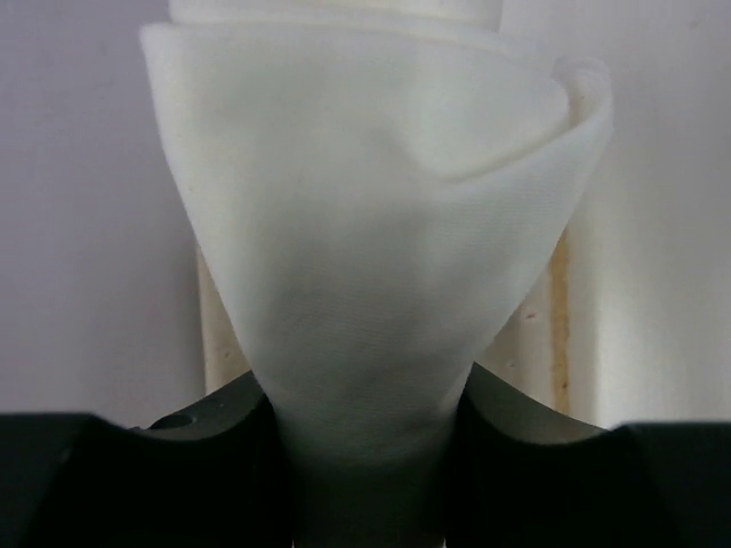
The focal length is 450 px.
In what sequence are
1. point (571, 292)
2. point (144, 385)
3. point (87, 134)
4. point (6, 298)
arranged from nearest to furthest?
point (6, 298) → point (87, 134) → point (144, 385) → point (571, 292)

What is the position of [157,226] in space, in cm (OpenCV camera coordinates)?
(-16.4, -3.8, 34.0)

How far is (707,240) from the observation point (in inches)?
13.40

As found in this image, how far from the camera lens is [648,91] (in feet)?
1.148

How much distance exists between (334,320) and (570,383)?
372 mm

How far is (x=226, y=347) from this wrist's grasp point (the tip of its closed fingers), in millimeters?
226

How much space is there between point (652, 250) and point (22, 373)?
0.448 meters

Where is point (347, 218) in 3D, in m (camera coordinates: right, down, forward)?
(-0.004, -0.010, 0.080)

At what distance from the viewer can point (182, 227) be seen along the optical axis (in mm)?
360

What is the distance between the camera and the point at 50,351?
270mm

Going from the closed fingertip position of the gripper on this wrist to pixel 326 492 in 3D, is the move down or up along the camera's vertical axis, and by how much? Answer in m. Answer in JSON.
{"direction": "down", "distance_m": 0.026}

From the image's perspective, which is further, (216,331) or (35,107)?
(216,331)

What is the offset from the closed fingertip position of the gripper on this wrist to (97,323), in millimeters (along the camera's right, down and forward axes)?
(-181, 13, 147)

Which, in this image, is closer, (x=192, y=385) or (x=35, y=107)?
(x=35, y=107)

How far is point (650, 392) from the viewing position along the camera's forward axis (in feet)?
1.206

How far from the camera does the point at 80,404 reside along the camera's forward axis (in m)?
0.283

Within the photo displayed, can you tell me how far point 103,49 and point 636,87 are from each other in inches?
15.83

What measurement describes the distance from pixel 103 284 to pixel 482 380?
29.2 cm

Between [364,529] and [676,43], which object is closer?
[364,529]

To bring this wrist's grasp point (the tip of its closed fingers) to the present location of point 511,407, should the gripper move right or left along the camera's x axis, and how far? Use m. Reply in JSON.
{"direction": "right", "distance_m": 0.027}

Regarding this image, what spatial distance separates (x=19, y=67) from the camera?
265 mm

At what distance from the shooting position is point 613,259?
0.372 metres

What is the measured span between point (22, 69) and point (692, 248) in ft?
1.568

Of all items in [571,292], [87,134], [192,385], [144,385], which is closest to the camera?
[87,134]

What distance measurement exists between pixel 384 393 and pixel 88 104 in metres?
0.320

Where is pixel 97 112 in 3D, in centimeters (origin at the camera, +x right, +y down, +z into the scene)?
(-18.9, -11.2, 30.5)

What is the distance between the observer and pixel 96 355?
0.964ft
